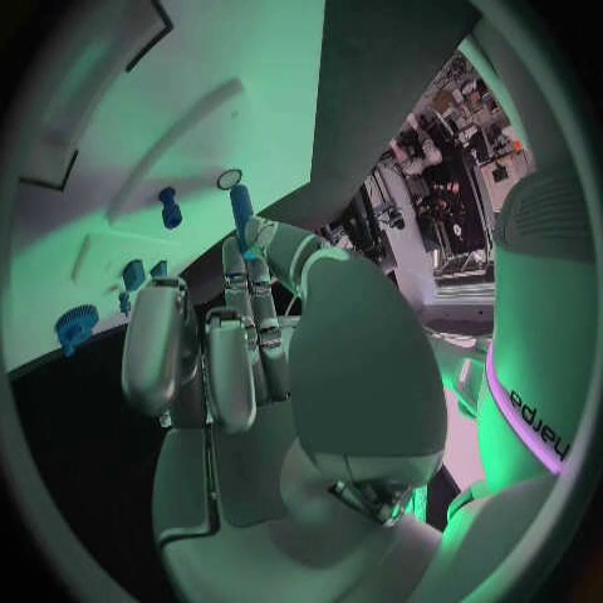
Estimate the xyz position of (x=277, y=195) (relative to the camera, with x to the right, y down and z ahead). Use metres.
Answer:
(-0.027, -0.114, 0.208)

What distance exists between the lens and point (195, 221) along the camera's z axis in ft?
0.468

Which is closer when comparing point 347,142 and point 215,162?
point 215,162

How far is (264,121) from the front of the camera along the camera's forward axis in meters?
0.092

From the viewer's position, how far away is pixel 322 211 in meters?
0.406

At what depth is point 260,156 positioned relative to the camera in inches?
4.89

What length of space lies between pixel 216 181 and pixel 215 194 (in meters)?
0.016

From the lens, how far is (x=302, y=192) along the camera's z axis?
0.800 ft

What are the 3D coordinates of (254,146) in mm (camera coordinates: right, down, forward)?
(-34, -97, 109)

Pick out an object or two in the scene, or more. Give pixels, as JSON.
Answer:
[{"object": "blue peg", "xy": [241, 206]}]

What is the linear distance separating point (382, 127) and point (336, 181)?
0.120 meters

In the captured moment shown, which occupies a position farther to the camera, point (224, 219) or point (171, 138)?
point (224, 219)

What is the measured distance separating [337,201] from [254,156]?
0.325 metres

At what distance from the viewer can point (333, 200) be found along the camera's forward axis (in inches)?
14.39

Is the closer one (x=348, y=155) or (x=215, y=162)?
(x=215, y=162)

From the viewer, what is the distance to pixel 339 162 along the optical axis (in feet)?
0.686

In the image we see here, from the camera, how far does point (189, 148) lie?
0.237ft

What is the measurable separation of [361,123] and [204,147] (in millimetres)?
164
